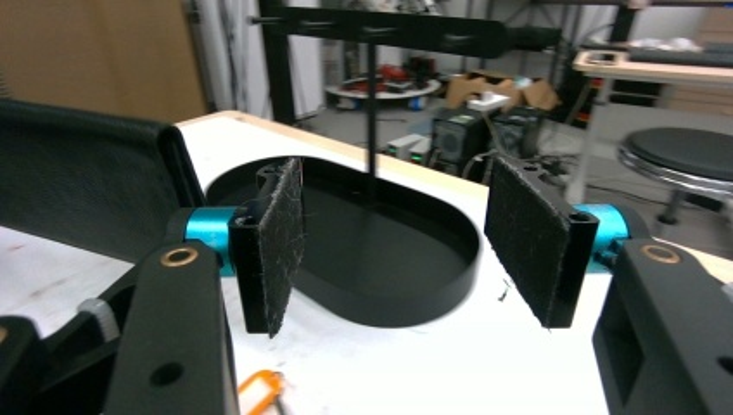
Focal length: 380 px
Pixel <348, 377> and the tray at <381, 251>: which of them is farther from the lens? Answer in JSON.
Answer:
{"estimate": "tray at <381, 251>"}
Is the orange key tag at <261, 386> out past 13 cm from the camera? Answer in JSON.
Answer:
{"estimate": true}
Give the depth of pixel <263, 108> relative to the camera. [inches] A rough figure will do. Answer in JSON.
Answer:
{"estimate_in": 75}
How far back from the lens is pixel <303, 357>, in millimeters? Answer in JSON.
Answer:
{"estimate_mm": 249}
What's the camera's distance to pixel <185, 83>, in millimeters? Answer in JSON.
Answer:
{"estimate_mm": 1871}
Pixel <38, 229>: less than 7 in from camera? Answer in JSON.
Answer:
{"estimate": false}
